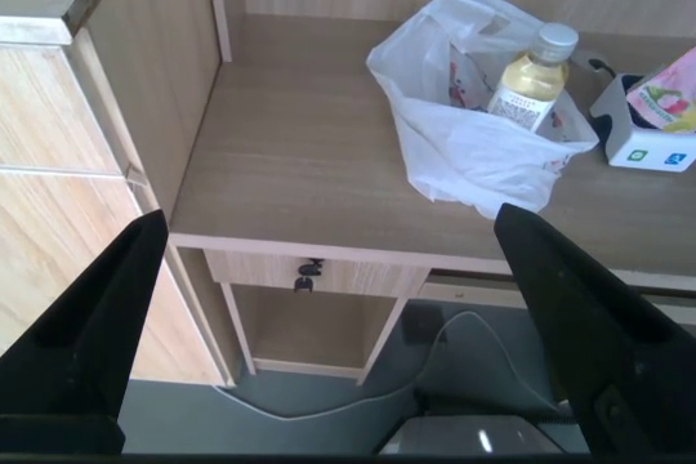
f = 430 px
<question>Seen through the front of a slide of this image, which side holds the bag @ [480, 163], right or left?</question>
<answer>right</answer>
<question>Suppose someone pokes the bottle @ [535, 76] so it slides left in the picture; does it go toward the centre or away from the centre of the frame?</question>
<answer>toward the centre</answer>
